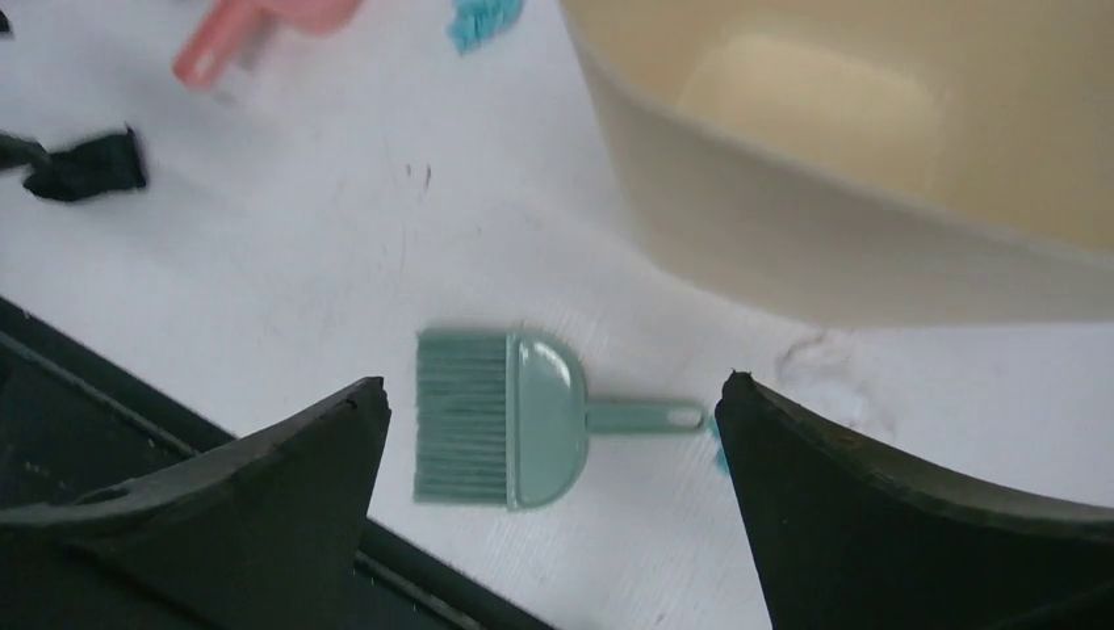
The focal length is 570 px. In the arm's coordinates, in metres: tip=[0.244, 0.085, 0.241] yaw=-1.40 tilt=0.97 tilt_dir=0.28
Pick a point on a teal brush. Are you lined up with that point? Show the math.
Teal brush: pixel (505, 412)
Where the gripper would land, going straight down: (609, 373)
Gap right in the image ~ -0.071 m
Gap up in the image ~ -0.026 m
Image right, in the arm's axes = (cos(yaw), sin(yaw)) = (cos(-1.40), sin(-1.40)) = (0.170, -0.985)
Image up, in the arm's axes = (-sin(yaw), cos(yaw)) = (0.985, 0.170)
Move = gap right * image right + gap up * image up = -0.071 * (0.170, -0.985) + (-0.026) * (0.985, 0.170) = (-0.038, 0.066) m
New position = tip + move = (0.244, 0.085) + (-0.038, 0.066) = (0.206, 0.151) m
Length of the move = sqrt((-0.038)**2 + 0.066**2) = 0.076 m
Lined up (within 0.02 m)? 0.076 >= 0.02, so no
